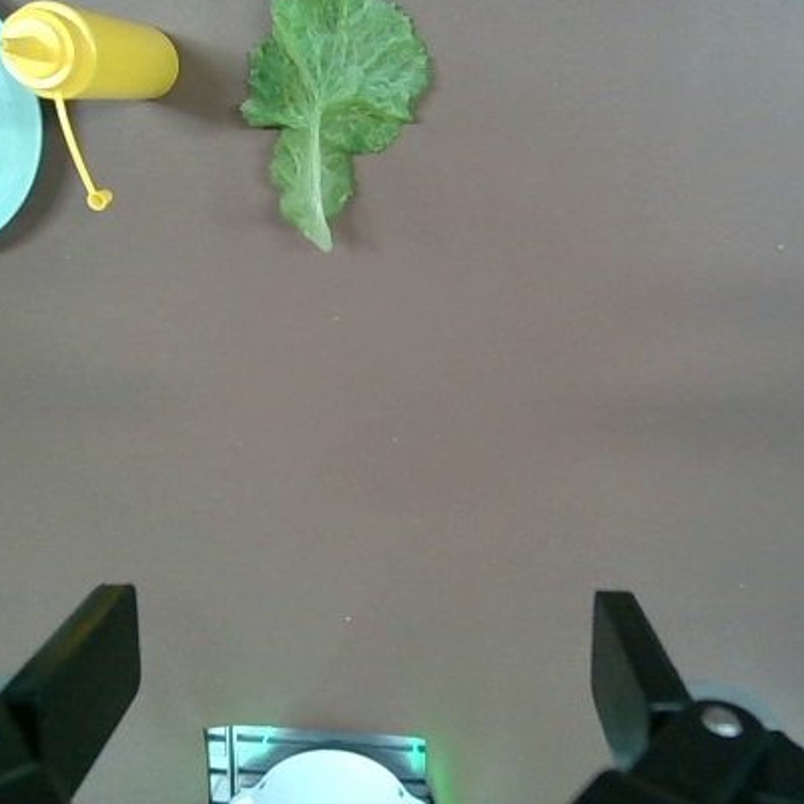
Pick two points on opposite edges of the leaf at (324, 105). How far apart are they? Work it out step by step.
Actual size ≈ 10.7 cm
Edges: (252, 61), (388, 145)
Size in pixels = √((388 − 252)² + (145 − 61)²) = 160 px
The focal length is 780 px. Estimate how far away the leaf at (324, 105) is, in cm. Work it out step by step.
Depth = focal length × actual size / size in pixels = 780 × 10.7 / 160 = 52.2 cm
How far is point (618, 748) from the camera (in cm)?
12.6
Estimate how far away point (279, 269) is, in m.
0.566
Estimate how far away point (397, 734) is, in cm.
68.9
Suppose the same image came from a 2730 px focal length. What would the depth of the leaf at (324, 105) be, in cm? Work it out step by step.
Depth = focal length × actual size / size in pixels = 2730 × 10.7 / 160 = 182.6 cm
